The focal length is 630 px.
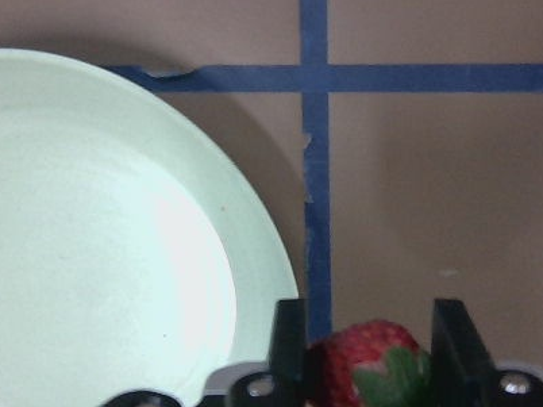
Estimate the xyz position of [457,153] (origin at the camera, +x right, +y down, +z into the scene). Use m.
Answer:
(0.063, -0.017, 0.208)

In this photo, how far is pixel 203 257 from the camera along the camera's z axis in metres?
0.235

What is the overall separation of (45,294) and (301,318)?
0.139m

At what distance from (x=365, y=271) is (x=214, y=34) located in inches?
3.87

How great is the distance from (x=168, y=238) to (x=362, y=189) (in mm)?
73

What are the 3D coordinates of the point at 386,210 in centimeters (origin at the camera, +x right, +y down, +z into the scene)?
(4.1, 0.2, 22.0)

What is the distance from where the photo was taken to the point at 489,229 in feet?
0.707

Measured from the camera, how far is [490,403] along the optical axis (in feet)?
0.351

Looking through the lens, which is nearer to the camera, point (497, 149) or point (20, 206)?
point (497, 149)

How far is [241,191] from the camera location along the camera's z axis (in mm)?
220

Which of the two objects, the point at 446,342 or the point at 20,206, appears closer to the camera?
the point at 446,342

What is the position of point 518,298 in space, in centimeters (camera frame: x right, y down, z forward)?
(8.9, 3.4, 22.2)

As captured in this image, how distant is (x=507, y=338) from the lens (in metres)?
0.229

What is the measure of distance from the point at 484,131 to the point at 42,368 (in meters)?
0.190

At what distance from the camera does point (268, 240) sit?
0.224 m

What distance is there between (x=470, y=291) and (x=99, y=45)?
156 millimetres

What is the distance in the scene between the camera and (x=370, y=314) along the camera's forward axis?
23.4cm

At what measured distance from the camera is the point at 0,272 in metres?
0.249

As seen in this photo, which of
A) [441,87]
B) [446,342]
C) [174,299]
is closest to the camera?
[446,342]

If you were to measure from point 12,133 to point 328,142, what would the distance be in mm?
108

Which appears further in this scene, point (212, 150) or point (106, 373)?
point (106, 373)

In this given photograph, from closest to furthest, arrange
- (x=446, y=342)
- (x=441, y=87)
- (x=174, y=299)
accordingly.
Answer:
(x=446, y=342), (x=441, y=87), (x=174, y=299)

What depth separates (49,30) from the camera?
8.74 inches
